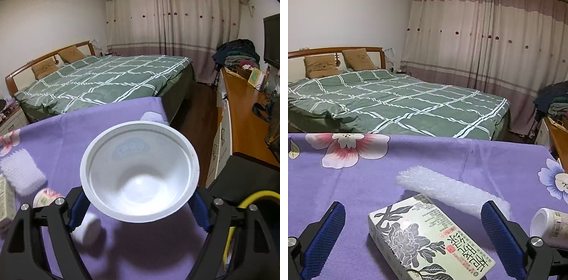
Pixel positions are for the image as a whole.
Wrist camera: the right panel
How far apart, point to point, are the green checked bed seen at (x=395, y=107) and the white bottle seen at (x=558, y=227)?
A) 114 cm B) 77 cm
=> A) 114 cm
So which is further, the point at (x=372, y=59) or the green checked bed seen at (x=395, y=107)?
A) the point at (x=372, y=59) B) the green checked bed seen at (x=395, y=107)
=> A) the point at (x=372, y=59)
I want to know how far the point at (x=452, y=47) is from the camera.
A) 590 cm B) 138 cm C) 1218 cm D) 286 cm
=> D) 286 cm
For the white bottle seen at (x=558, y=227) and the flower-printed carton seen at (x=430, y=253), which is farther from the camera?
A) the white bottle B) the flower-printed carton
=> A) the white bottle
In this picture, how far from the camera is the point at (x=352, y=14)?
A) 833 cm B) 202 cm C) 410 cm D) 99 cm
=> B) 202 cm
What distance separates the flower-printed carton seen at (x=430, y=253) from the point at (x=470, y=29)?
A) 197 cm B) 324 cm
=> B) 324 cm
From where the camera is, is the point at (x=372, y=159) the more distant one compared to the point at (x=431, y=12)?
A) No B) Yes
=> A) No
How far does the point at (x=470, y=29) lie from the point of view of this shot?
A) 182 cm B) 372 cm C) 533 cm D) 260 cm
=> D) 260 cm
